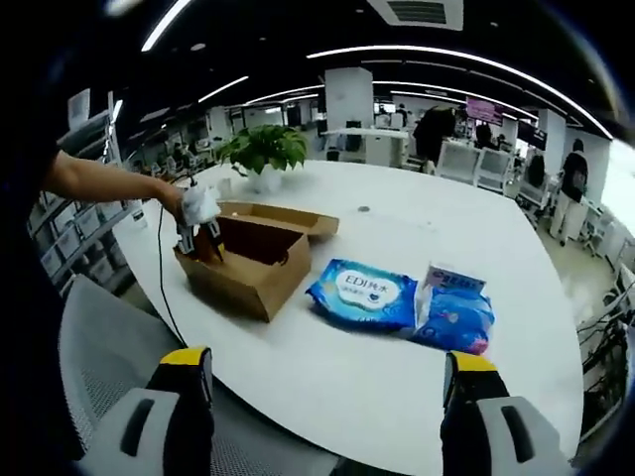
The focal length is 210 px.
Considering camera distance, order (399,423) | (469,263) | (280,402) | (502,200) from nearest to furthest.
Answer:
(399,423)
(280,402)
(469,263)
(502,200)

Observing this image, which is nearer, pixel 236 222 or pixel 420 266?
pixel 420 266

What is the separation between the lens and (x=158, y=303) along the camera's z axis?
0.37 meters

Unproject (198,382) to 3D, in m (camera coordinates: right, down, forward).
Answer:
(-0.055, 0.055, 0.066)

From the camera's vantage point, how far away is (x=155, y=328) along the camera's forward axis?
0.29m

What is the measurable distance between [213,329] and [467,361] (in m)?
0.38

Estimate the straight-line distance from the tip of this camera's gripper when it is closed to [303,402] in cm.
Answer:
18.2

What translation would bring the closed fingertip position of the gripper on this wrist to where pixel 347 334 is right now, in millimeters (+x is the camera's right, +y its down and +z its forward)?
(22, 72, 189)

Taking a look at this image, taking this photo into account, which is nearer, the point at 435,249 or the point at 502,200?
the point at 435,249

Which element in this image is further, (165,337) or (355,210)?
(355,210)

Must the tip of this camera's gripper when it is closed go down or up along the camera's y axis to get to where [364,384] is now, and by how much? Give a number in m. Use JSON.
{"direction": "down", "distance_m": 0.124}

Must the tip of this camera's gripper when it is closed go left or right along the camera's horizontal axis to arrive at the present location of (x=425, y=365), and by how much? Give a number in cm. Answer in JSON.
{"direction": "right", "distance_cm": 13.5}

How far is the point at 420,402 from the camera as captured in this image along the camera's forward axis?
0.701ft

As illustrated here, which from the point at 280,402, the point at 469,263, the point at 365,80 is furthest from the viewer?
the point at 365,80

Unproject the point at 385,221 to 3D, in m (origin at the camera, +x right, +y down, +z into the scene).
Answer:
(0.169, -0.097, 0.589)

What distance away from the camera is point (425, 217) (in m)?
0.60

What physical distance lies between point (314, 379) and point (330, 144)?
486.1cm

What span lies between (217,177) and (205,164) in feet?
16.62

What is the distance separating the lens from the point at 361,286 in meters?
0.35

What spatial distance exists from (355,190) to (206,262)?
592mm

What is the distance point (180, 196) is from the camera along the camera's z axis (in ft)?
1.08

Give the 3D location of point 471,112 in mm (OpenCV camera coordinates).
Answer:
(2155, -2126, 2020)

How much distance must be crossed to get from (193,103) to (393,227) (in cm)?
687.8

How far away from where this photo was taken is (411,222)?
0.58m

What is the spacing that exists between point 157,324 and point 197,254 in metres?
0.21

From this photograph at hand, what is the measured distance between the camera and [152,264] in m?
0.50

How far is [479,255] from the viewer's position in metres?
0.44
